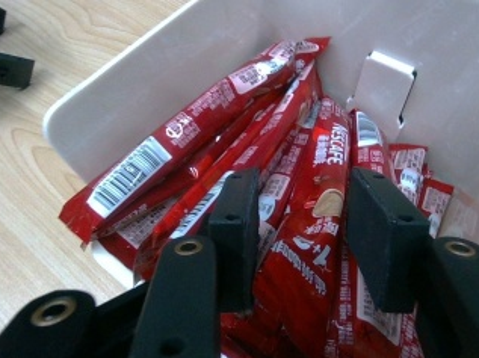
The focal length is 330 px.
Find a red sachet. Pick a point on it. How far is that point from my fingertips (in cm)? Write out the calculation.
Where the fingertips would meet: pixel (297, 200), depth: about 11.2 cm
Red sachet: pixel (159, 154), depth: about 12.6 cm
Forward = object depth - fingertip depth = 12.6 - 11.2 = 1.4 cm
Right of the fingertips: about -5.2 cm
Down from the fingertips: about -1.7 cm
Straight-line distance = sqrt(forward^2 + right^2 + down^2) = sqrt(1.4^2 + (-5.2)^2 + (-1.7)^2) = 5.6 cm
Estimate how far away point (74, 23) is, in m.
0.310
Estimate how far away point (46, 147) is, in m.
0.237
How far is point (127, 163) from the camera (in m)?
0.122
